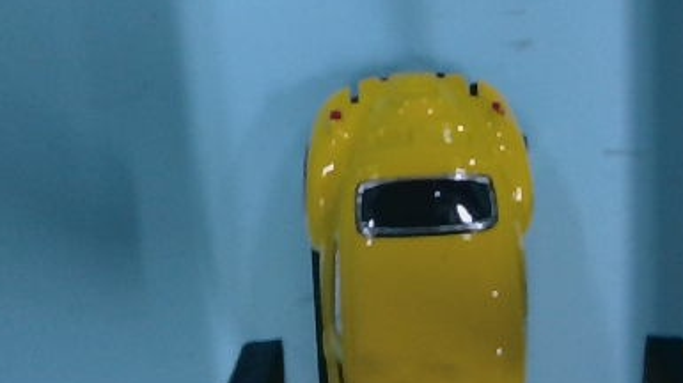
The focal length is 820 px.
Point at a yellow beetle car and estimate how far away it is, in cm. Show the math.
Location: (419, 172)
Opposite edges: (314, 291), (525, 289)
Size in the image = √((525 - 314)² + (291 - 289)²) = 211 px
Physical size ≈ 4.1 cm
Depth = focal length × physical size / size in the image = 820 × 4.1 / 211 = 15.9 cm
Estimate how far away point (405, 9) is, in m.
0.18
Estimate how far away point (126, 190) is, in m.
0.18
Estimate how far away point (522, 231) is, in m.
0.16
